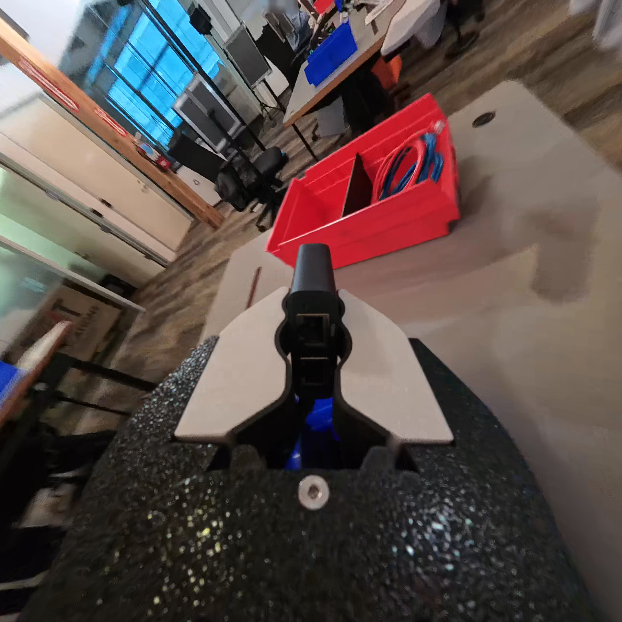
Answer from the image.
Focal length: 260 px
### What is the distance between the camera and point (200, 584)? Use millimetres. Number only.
39

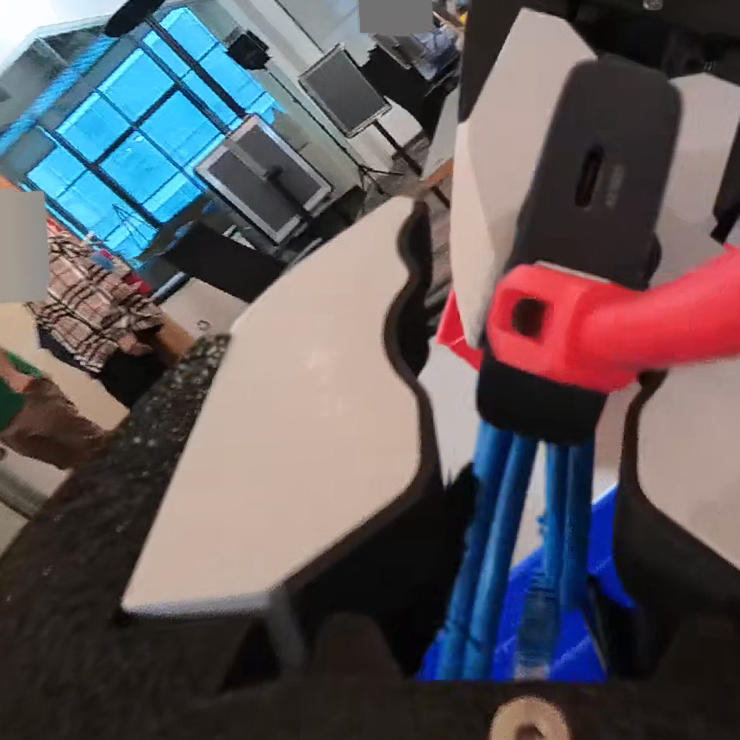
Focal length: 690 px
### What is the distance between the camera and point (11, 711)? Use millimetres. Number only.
67

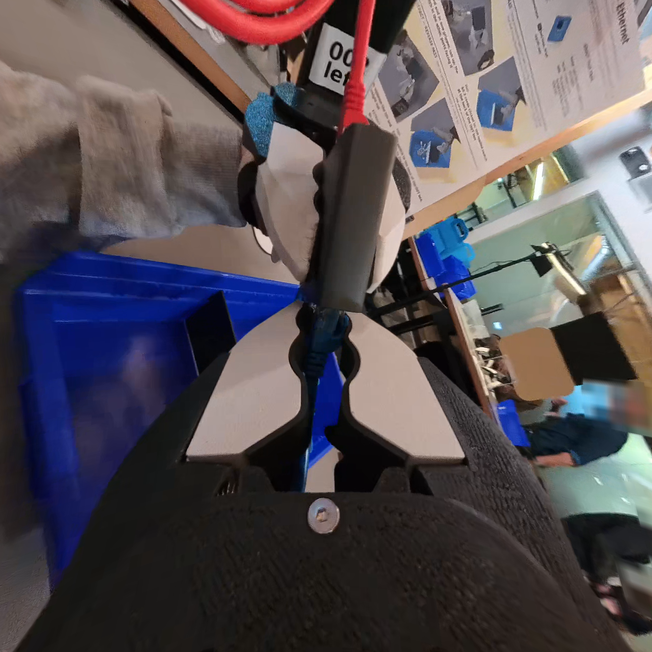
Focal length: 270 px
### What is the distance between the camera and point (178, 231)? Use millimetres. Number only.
238

